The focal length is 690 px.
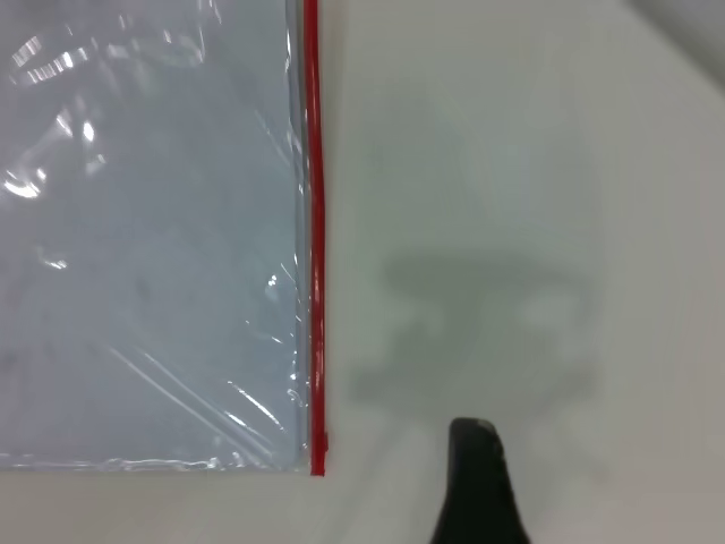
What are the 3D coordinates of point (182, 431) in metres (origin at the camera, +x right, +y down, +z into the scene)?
(-0.116, 0.103, 0.464)

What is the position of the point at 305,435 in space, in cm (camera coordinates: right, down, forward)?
(-3.4, 10.7, 46.5)

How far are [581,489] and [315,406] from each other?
0.189 m

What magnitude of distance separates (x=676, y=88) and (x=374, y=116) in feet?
0.672

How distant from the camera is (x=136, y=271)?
462mm

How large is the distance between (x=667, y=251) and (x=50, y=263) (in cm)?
41.4

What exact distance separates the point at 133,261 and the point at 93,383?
86 millimetres

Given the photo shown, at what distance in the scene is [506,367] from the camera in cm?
46.9

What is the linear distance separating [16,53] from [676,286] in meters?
0.467

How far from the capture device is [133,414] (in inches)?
18.23

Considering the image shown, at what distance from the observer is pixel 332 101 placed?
46.3 centimetres

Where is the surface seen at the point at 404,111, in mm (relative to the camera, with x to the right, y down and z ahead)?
(33, -112, 464)

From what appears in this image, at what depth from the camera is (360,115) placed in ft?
1.522

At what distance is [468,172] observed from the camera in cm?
46.6

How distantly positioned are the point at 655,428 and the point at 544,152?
0.202 metres

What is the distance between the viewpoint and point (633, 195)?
469 millimetres

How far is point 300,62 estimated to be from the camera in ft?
1.510

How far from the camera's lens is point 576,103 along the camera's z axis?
46.7 centimetres
